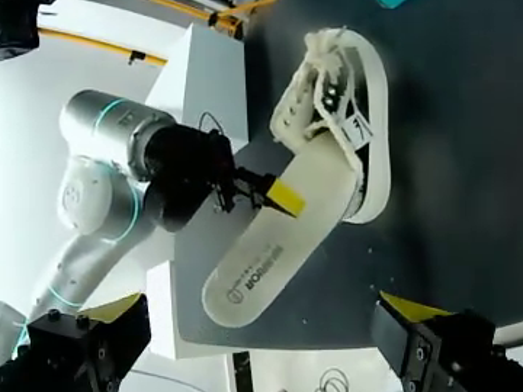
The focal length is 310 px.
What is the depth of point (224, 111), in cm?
58.3
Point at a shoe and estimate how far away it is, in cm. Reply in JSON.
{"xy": [347, 109], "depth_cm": 31.5}
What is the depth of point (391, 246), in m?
0.31
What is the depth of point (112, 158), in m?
0.35
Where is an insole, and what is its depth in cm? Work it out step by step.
Pixel: (265, 250)
Edges: (255, 216), (310, 254)
Apparent size = sqrt((310 - 255)^2 + (254 - 216)^2) = 67 px
Real size ≈ 6.7 cm
Distance from the camera = focal length * real size / apparent size = 310 * 6.7 / 67 = 31.0 cm
